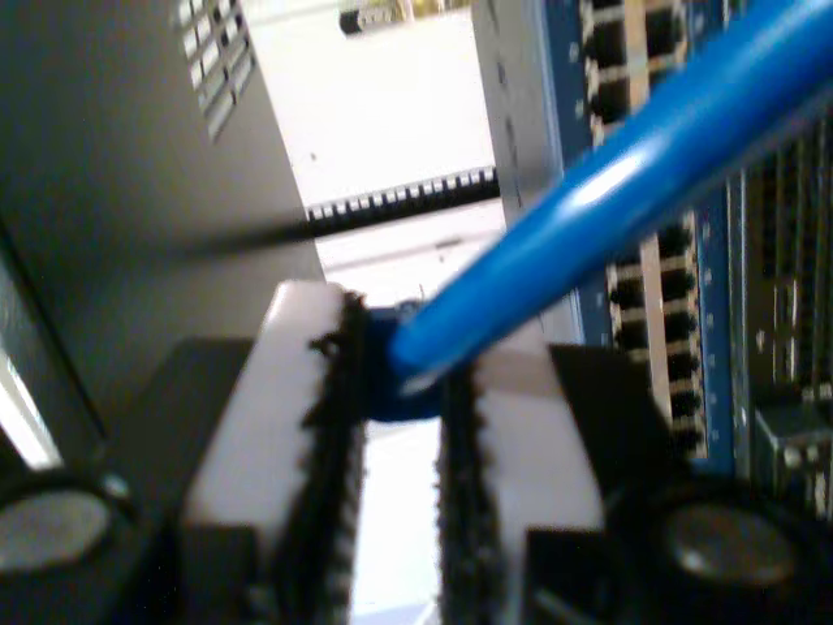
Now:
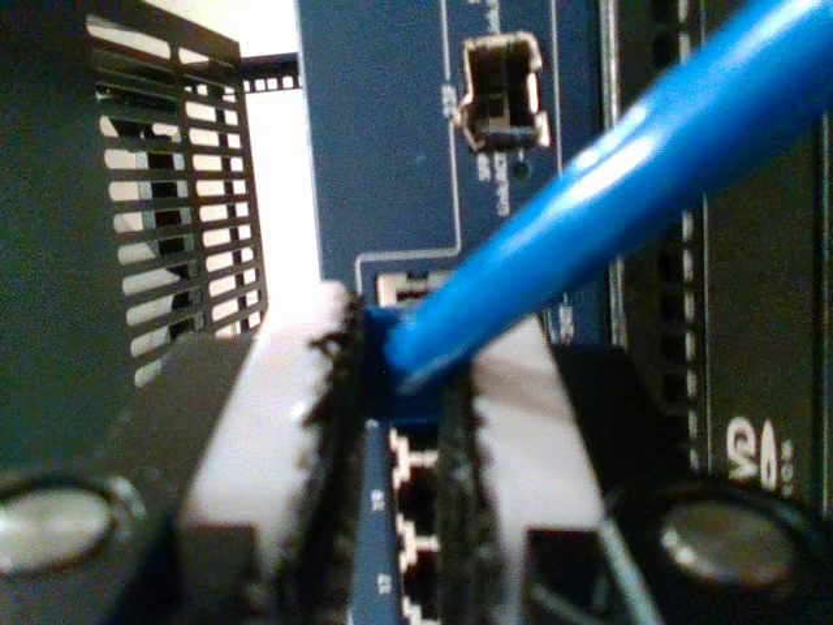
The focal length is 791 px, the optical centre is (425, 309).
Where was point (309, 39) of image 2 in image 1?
out of view
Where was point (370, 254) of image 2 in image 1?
out of view
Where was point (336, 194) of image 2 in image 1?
out of view
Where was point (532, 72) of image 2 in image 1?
out of view
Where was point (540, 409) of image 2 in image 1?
moved
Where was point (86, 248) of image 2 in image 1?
out of view
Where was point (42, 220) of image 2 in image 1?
out of view
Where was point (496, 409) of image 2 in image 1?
moved
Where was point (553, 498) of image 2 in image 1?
moved
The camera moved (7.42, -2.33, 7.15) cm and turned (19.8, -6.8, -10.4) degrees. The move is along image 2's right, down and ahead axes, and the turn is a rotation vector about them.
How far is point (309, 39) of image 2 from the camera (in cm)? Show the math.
Match in image 1: out of view, so can't triangulate
Estimated depth ≈ 12.0 cm
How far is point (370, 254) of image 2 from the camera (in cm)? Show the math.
Match in image 1: out of view, so can't triangulate
Estimated depth ≈ 12.7 cm
